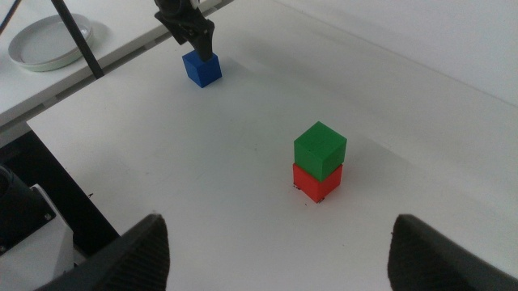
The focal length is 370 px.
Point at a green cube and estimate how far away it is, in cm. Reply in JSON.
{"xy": [320, 144], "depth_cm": 46.4}
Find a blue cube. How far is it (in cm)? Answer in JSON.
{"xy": [204, 72], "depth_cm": 68.9}
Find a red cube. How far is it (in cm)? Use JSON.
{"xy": [317, 189], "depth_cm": 50.5}
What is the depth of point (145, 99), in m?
0.70
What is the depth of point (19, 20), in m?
0.91
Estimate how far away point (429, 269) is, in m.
0.09
